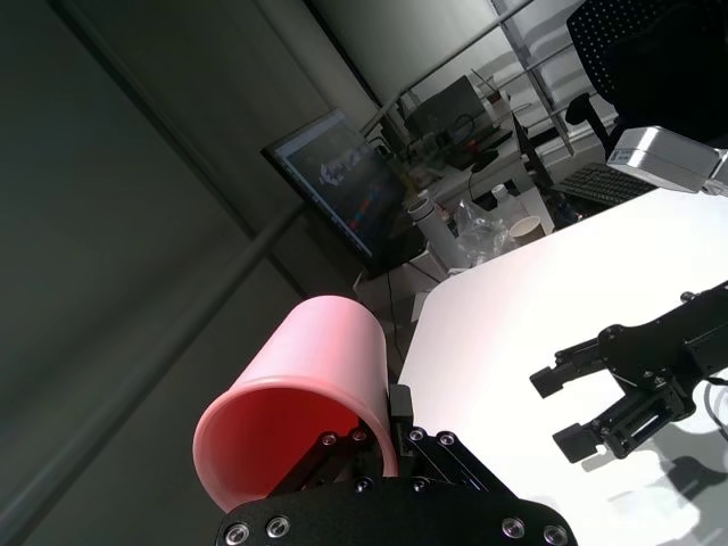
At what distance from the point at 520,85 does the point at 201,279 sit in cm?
249.1

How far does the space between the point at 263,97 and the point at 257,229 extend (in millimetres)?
719

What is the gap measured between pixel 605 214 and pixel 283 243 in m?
1.033

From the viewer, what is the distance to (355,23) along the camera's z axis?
2820mm

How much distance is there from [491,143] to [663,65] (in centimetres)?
61.8

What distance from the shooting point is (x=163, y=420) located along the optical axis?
2.922 feet

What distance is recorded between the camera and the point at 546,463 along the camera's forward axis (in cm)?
40.1

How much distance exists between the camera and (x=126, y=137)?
115.8 centimetres

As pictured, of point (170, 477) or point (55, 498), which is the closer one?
point (55, 498)

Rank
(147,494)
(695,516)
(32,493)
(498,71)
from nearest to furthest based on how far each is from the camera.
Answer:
(695,516), (32,493), (147,494), (498,71)

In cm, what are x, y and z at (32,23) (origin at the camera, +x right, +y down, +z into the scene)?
(-78.5, -59.6, 105.9)

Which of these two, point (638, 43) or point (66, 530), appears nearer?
point (66, 530)

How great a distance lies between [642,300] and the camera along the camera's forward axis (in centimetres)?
48.5

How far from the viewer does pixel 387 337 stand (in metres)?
1.214

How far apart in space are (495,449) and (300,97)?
204.7 cm

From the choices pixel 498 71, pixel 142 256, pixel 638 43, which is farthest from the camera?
pixel 498 71

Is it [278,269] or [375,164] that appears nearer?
[278,269]

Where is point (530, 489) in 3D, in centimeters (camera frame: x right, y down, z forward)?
(15.0, 19.2, 39.0)

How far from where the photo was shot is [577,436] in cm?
26.2

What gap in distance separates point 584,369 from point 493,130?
1.629m

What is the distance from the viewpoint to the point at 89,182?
1.009 m

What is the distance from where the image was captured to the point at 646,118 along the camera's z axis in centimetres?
166.0

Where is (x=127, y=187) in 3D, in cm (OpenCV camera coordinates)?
(-57.4, -21.0, 109.4)
